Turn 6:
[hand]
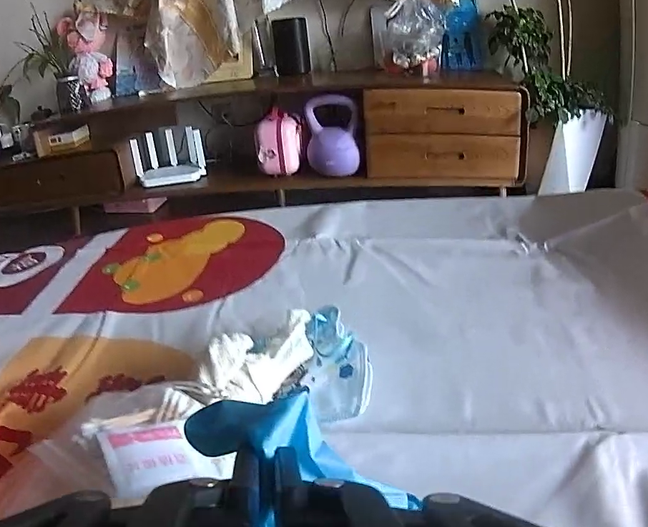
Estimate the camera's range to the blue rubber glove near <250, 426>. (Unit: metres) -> about 0.14 metres
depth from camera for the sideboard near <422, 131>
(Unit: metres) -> about 1.61 metres
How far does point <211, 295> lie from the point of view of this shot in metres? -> about 0.48 metres
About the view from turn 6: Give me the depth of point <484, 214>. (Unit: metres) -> about 0.60 metres
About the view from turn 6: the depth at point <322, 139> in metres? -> about 1.68 metres
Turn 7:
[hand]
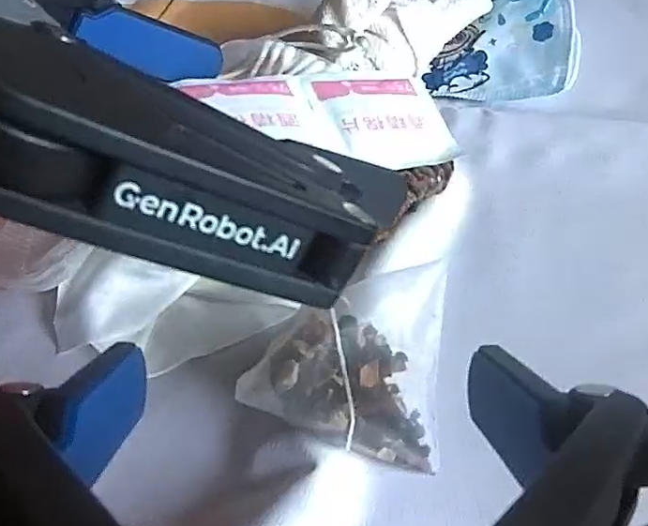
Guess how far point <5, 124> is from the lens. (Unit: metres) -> about 0.09 metres
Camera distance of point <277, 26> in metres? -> about 0.35 metres
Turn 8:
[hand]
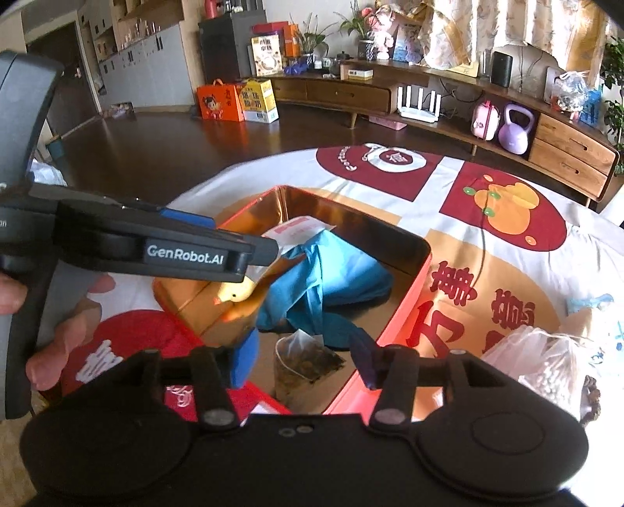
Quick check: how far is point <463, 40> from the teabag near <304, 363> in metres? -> about 1.79 metres
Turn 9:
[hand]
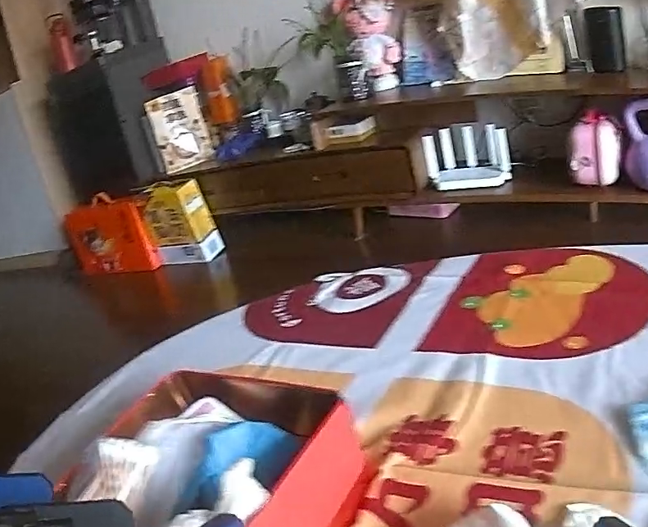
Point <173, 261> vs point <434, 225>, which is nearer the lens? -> point <434, 225>
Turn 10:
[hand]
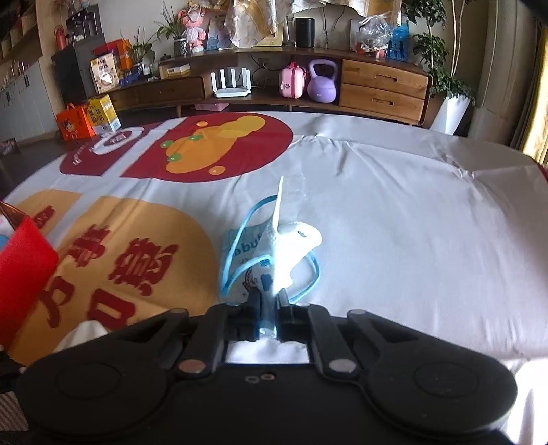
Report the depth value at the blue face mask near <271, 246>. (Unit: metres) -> about 0.13 metres
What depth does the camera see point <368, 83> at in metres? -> about 1.14 metres
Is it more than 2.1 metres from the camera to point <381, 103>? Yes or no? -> no
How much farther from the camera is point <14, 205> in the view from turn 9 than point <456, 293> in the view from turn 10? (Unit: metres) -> 2.85 metres
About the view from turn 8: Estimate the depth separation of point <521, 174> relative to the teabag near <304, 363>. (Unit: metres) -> about 1.00 metres
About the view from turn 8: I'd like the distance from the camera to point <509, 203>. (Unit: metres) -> about 0.37 metres
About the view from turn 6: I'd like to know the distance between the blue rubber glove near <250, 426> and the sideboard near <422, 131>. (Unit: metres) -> about 1.58 metres
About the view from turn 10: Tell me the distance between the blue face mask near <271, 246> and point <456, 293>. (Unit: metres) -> about 0.16 metres
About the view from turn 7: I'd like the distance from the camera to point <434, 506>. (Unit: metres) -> about 0.17 metres
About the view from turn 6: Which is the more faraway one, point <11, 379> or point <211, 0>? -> point <211, 0>
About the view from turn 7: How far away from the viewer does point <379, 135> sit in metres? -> about 0.23 metres
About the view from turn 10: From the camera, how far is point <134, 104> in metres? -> about 1.57 metres
